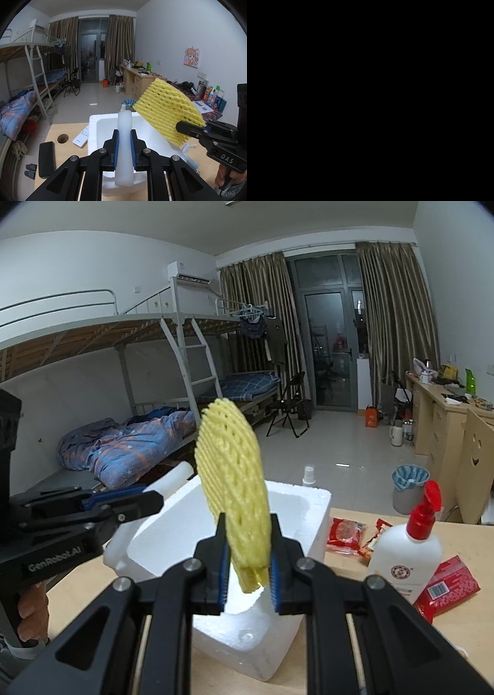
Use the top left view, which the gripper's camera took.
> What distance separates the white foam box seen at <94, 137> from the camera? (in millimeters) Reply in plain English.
The white foam box seen at <94, 137> has a depth from the camera of 176 mm.
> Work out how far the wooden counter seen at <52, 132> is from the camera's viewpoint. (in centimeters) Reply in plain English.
The estimated depth of the wooden counter seen at <52, 132> from the camera is 35.1 cm.
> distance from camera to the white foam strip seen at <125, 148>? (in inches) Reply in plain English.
Looking through the camera, the white foam strip seen at <125, 148> is about 4.2 in away.
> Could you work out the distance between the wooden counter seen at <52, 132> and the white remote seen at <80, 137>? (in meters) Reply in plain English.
The direct distance between the wooden counter seen at <52, 132> and the white remote seen at <80, 137> works out to 0.172 m.
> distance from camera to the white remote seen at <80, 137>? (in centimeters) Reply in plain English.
The white remote seen at <80, 137> has a depth from the camera of 33.9 cm.
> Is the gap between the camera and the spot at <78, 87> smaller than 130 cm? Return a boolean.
false
